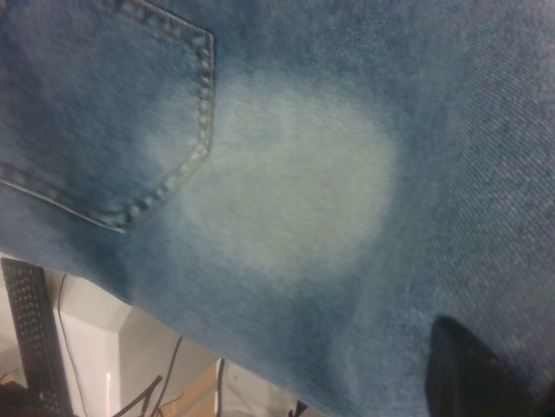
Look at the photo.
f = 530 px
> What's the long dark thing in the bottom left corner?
It's a dark strip with rows of small marks that looks like a keyboard.
> What's the camera depth reading for the dark keyboard-like strip at column 35, row 339 (centimeters)? Digits only.
119.1
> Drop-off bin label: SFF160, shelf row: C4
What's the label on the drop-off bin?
The drop-off bin label is SFF160.
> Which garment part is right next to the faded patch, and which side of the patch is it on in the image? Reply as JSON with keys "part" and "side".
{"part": "stitched pocket", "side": "left"}
> Calculate the distance from the dark keyboard-like strip at column 35, row 339 to the spot at column 75, row 347. Answer in centimeters. Digits only.
10.2
> how far away is the spot at column 91, row 402 from the spot at column 80, row 314
Answer in centimeters. Digits only.
20.0
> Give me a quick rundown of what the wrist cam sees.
Blue denim with a pale faded patch fills most of the view, with part of a stitched pocket at the upper left. Below its edge are a white surface, some thin dark cables and a dark keyboard-like strip. A blurry dark shape sits at the lower right.
